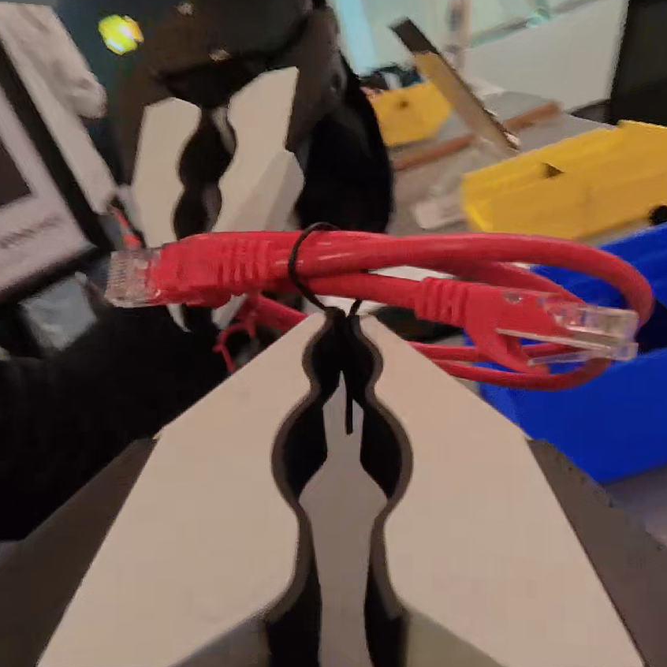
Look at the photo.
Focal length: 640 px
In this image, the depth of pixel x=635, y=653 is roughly 6 cm.
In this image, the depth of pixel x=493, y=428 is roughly 10 cm.
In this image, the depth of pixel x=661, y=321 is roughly 51 cm.
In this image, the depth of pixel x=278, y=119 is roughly 23 cm.
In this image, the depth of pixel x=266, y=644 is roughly 7 cm.
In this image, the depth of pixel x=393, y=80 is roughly 239 cm.
